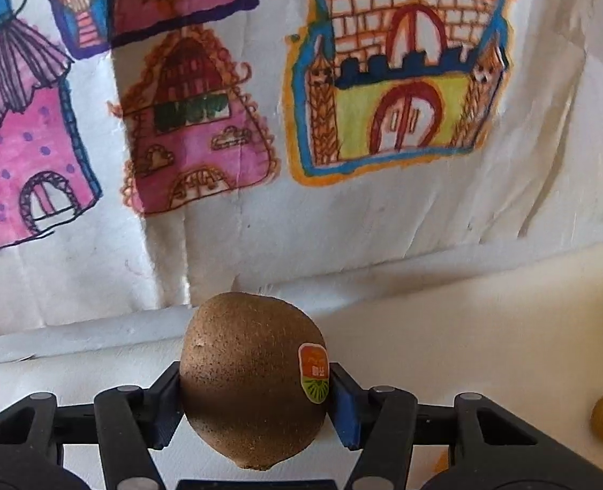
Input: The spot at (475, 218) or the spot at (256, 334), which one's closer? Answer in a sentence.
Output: Between the spot at (256, 334) and the spot at (475, 218), the lens is nearest to the spot at (256, 334).
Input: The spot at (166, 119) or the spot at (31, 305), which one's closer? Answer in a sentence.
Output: Between the spot at (31, 305) and the spot at (166, 119), the lens is nearest to the spot at (166, 119).
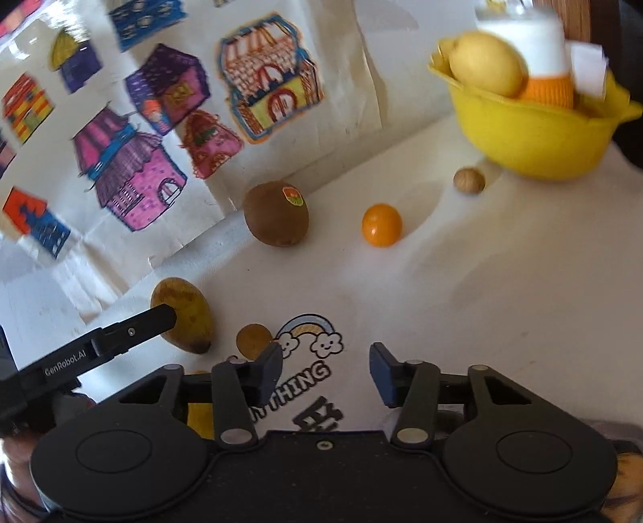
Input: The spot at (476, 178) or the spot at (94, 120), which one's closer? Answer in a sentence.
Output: Between the spot at (94, 120) and the spot at (476, 178), the lens is nearest to the spot at (94, 120).
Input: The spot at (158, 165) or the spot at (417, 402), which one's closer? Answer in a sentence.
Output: Between the spot at (417, 402) and the spot at (158, 165), the lens is nearest to the spot at (417, 402).
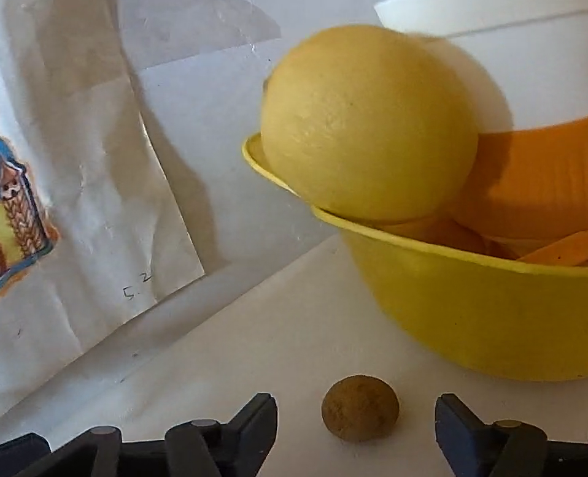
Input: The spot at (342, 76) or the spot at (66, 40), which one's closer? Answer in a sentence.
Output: Between the spot at (66, 40) and the spot at (342, 76), the lens is nearest to the spot at (342, 76).
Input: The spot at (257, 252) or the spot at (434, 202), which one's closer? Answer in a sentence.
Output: Between the spot at (434, 202) and the spot at (257, 252), the lens is nearest to the spot at (434, 202).
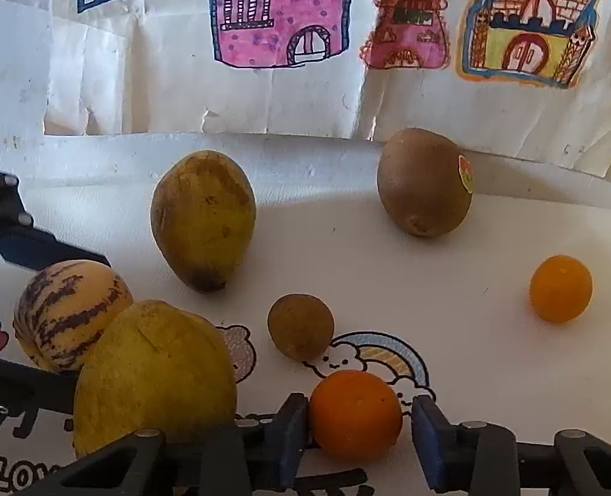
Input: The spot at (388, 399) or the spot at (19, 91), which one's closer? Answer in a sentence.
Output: Between the spot at (19, 91) and the spot at (388, 399), the lens is nearest to the spot at (388, 399).
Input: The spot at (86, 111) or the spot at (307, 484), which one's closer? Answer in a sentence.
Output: Between the spot at (307, 484) and the spot at (86, 111), the lens is nearest to the spot at (307, 484).
